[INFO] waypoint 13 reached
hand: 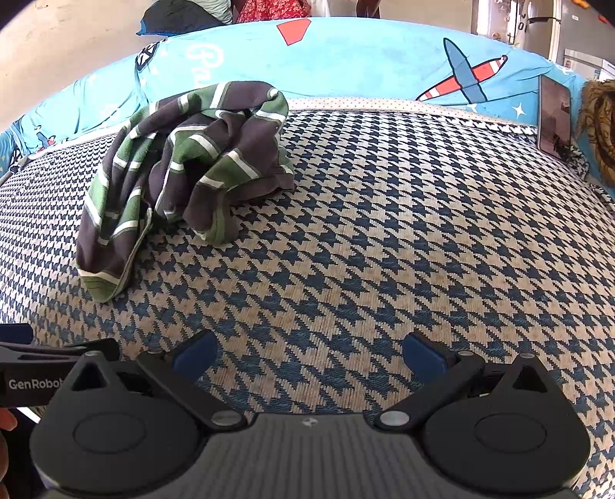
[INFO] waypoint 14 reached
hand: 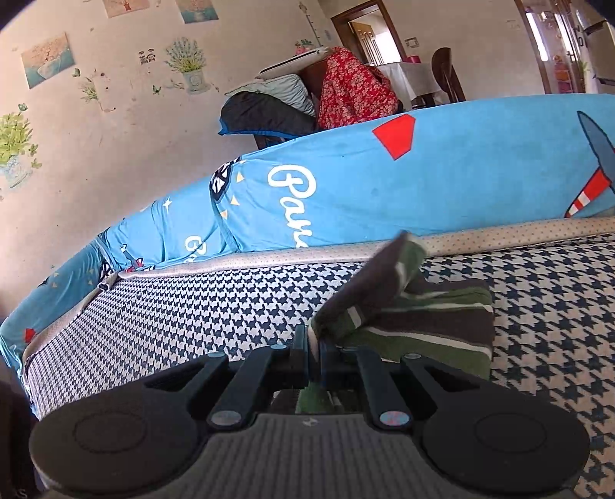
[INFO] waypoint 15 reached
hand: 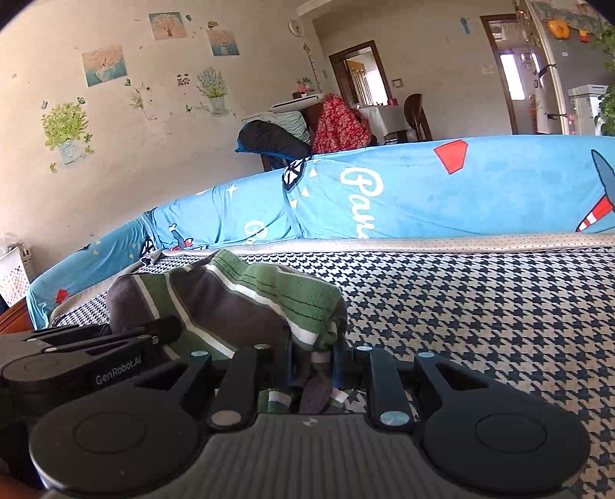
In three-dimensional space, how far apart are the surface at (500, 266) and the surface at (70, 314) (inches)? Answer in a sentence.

I'd say 44.3 inches.

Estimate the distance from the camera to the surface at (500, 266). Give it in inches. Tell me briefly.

About 13.5 inches from the camera.

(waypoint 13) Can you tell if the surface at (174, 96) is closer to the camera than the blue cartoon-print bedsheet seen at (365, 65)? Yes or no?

Yes.

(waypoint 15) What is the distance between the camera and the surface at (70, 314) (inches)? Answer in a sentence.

It's roughly 27.2 inches from the lens.

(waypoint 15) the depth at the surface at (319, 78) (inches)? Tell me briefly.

Roughly 121.9 inches from the viewpoint.

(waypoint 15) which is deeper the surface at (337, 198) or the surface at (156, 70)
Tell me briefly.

Farther: the surface at (156, 70)

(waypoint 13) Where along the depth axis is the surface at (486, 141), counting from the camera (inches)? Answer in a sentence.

The surface at (486, 141) sits about 13.2 inches away.

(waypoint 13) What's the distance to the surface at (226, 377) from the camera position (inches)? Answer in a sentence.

The surface at (226, 377) sits about 6.1 inches away.

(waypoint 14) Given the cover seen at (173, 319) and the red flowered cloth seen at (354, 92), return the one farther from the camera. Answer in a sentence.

The red flowered cloth is deeper.

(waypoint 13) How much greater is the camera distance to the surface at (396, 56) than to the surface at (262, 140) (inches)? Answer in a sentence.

Depth difference is 6.4 inches.

